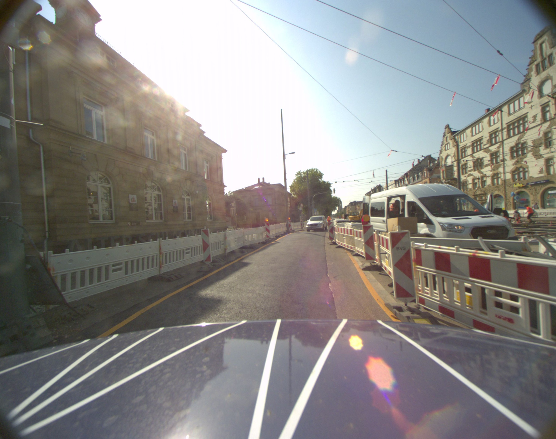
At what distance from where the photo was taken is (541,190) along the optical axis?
2700 centimetres

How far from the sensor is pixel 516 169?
30.4 m

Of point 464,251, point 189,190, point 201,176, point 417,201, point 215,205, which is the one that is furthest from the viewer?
point 215,205

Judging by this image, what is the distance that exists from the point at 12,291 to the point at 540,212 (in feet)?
140

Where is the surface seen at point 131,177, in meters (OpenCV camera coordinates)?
(-9.02, -2.71, 11.92)

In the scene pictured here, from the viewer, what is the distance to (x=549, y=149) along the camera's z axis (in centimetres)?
2576

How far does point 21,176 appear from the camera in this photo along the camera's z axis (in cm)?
797

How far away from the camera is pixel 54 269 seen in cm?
337

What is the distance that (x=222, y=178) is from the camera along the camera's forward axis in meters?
23.5

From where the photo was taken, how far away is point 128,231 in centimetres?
1160

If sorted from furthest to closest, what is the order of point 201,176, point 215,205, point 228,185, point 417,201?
point 228,185
point 215,205
point 201,176
point 417,201

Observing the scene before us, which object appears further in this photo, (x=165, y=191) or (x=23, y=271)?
(x=165, y=191)

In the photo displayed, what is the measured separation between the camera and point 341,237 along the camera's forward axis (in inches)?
359

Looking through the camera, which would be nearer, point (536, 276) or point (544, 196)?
point (536, 276)

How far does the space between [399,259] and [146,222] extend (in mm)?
14755

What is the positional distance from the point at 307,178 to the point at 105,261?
56.3 meters

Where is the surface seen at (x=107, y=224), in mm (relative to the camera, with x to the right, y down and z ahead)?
(-9460, 157, 10784)

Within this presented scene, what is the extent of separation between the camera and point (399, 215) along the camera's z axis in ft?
32.8

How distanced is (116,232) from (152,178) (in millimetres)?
4338

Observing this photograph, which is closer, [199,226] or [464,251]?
[464,251]

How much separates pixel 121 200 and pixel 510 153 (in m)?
51.1

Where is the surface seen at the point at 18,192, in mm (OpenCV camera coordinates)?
(-10464, -1165, 7858)

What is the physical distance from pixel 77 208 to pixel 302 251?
433 inches
